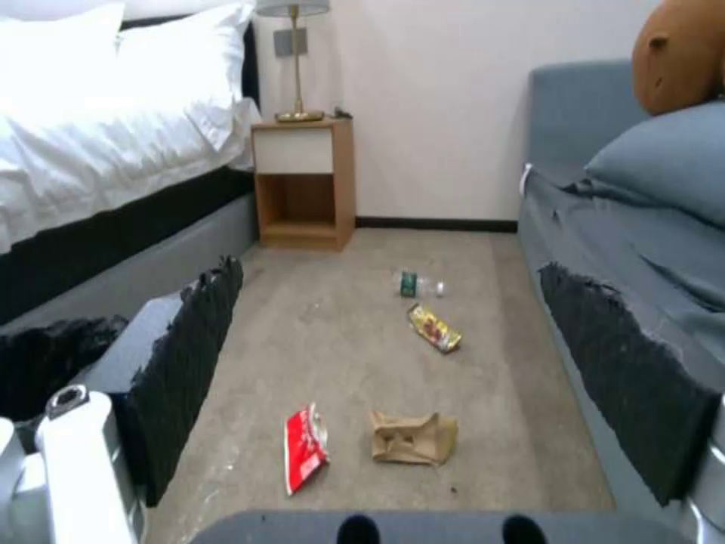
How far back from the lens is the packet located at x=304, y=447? 73.2 cm
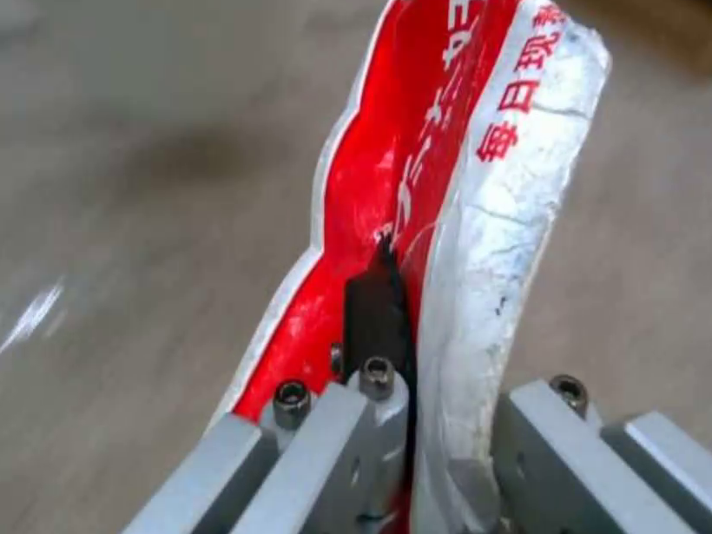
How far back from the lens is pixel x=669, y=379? 33.9 cm
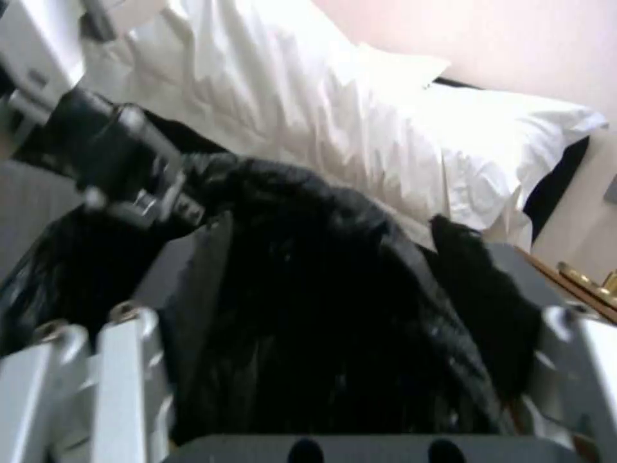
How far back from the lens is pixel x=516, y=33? 138.3 cm
